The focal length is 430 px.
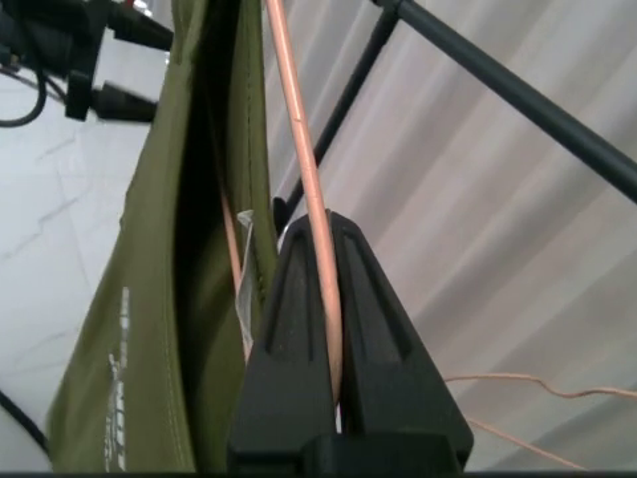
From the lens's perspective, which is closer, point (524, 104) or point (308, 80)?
point (524, 104)

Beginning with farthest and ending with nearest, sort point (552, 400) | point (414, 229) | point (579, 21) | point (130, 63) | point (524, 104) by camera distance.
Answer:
1. point (130, 63)
2. point (414, 229)
3. point (552, 400)
4. point (579, 21)
5. point (524, 104)

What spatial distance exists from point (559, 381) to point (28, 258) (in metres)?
1.48

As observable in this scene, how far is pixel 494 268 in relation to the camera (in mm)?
1164

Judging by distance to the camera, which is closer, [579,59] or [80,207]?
[579,59]

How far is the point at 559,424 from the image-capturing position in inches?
41.69

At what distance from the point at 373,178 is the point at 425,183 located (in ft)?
0.65

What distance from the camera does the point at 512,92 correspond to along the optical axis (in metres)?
0.46

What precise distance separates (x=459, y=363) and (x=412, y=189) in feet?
1.77

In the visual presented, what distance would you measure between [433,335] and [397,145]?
1.958ft

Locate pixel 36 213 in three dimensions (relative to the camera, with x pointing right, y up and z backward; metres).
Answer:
(-0.927, 0.085, -1.324)

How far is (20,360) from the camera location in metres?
1.02

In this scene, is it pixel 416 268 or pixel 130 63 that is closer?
pixel 416 268

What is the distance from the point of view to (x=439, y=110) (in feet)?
4.01

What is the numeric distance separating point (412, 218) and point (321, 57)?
66.8cm

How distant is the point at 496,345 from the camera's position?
3.891 feet

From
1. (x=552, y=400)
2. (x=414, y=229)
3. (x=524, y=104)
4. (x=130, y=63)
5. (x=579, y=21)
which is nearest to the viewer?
(x=524, y=104)

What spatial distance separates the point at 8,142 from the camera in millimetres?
1470

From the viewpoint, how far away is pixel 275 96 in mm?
1676

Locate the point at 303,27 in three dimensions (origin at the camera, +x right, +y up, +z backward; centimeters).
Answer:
(-5.9, 78.5, -157.8)

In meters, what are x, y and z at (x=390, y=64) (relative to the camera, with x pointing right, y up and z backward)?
(0.218, 0.533, -1.323)

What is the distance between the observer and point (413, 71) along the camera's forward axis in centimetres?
126.5

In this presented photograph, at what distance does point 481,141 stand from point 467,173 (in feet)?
0.29
